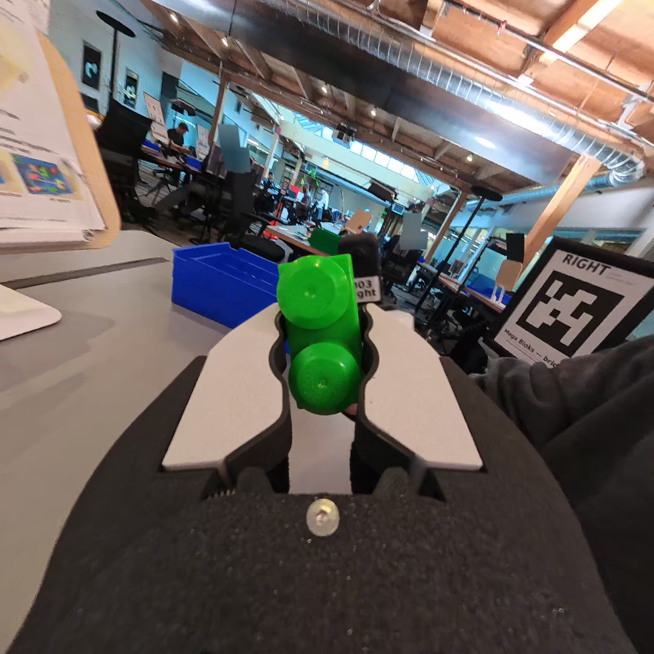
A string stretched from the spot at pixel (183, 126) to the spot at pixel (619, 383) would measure 6084 millimeters.
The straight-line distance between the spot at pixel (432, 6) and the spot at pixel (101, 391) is 4253 millimeters.
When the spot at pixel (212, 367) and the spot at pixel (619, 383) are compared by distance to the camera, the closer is the spot at pixel (212, 367).
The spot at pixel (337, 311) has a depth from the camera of 104 millimeters.
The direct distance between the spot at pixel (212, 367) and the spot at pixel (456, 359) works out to 3492 millimeters.
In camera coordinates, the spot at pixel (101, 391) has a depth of 301 millimeters.
